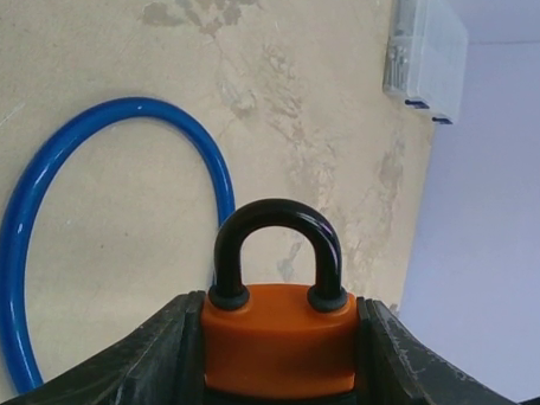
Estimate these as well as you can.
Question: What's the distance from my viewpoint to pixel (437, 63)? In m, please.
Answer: 0.634 metres.

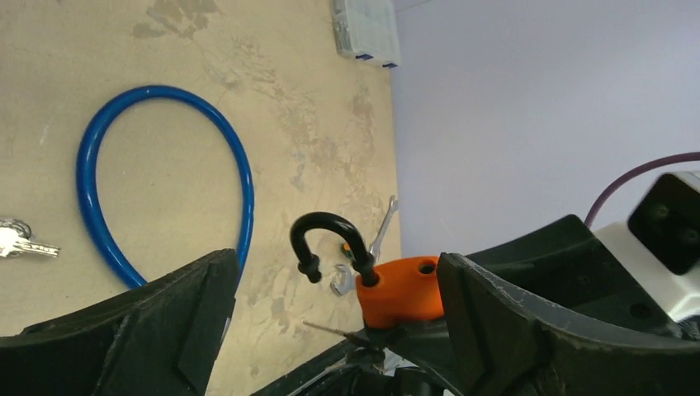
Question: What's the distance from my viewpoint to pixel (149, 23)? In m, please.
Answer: 0.325 metres.

